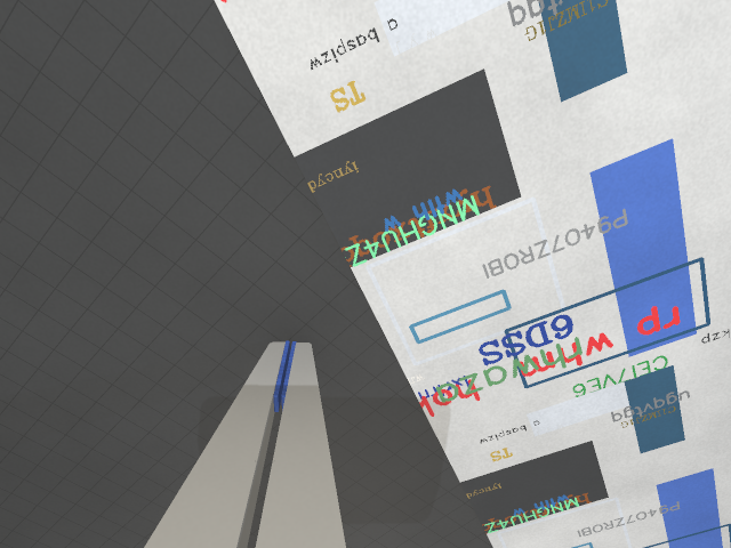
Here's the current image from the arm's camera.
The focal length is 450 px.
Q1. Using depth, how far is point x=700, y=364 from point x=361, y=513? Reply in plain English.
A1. ~111 millimeters

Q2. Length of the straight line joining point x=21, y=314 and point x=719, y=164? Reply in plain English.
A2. Around 167 millimeters, point to point.

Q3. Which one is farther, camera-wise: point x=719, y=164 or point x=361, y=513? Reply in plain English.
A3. Point x=361, y=513 is farther.

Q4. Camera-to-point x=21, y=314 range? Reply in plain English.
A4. 110 millimeters or so.

